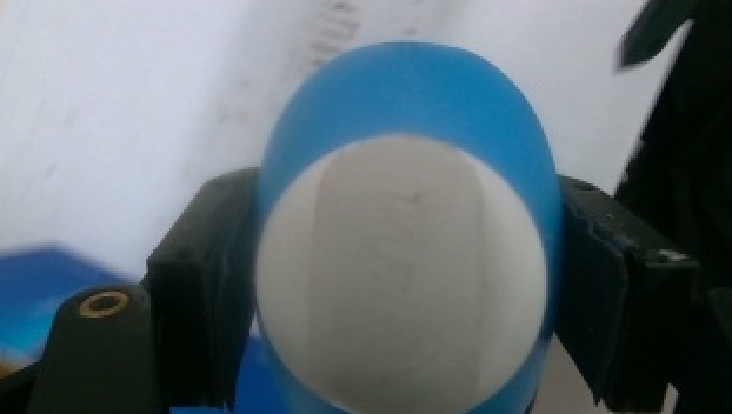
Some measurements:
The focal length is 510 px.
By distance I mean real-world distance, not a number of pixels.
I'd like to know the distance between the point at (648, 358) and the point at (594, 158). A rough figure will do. 0.33 m.
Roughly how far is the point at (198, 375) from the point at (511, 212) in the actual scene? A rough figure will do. 0.05 m.
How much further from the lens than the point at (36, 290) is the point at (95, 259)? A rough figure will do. 0.08 m.
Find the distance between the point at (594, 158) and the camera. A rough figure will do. 0.38 m.
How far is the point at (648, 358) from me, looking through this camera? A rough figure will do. 0.08 m.
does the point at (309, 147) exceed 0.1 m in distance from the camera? No.
